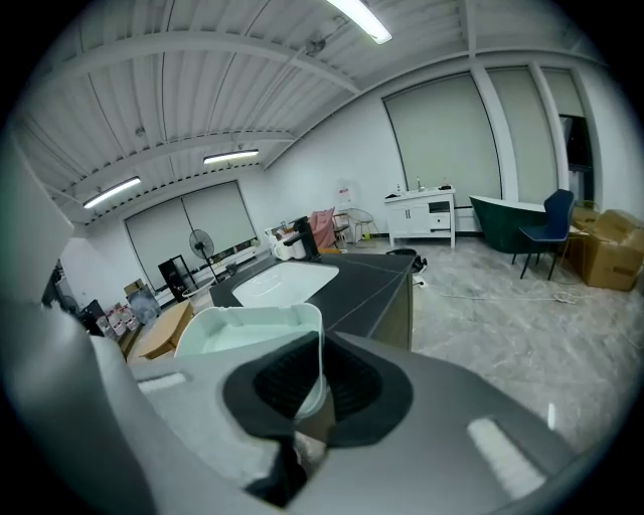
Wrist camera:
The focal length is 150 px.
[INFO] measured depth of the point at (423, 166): 2060 millimetres
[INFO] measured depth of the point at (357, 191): 2932 millimetres
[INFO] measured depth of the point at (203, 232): 3101 millimetres
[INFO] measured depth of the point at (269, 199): 4800 millimetres
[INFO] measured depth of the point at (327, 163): 3097 millimetres
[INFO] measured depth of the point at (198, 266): 3506 millimetres
